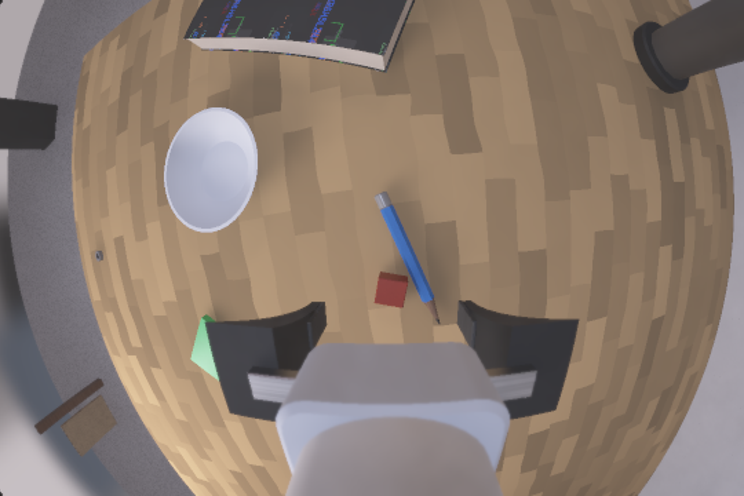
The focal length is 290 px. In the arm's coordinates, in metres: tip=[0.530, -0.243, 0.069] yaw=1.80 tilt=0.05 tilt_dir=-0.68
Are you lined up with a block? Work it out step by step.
Block: at (391, 290)
Going straight down, the gripper lands at: (394, 284)
Error right in the picture ≈ -0.002 m
Error up in the picture ≈ -0.004 m
Picture right, in the arm's axes = (cos(yaw), sin(yaw)) = (cos(1.80), sin(1.80)) = (-0.227, 0.974)
Picture up, in the arm's axes = (-sin(yaw), cos(yaw)) = (-0.974, -0.227)
Move = error right · picture right + error up · picture up = -0.002 · (-0.227, 0.974) + (-0.004) · (-0.974, -0.227) = (0.004, -0.001) m
Goal = tip + move = (0.530, -0.243) + (0.004, -0.001) = (0.534, -0.244) m
Length of the move = √(0.004² + (-0.001)²) = 0.004 m
Lined up (within 0.02 m)? 0.004 < 0.02, so yes
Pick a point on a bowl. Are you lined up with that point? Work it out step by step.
Bowl: at (211, 170)
Going straight down, the gripper lands at: (394, 284)
Error right in the picture ≈ -0.166 m
Error up in the picture ≈ 0.098 m
Picture right, in the arm's axes = (cos(yaw), sin(yaw)) = (cos(1.80), sin(1.80)) = (-0.227, 0.974)
Picture up, in the arm's axes = (-sin(yaw), cos(yaw)) = (-0.974, -0.227)
Move = error right · picture right + error up · picture up = -0.166 · (-0.227, 0.974) + 0.098 · (-0.974, -0.227) = (-0.058, -0.184) m
Goal = tip + move = (0.530, -0.243) + (-0.058, -0.184) = (0.472, -0.427) m
Length of the move = √((-0.058)² + (-0.184)²) = 0.193 m
Lined up (within 0.02 m)? 0.193 ≥ 0.02, so no
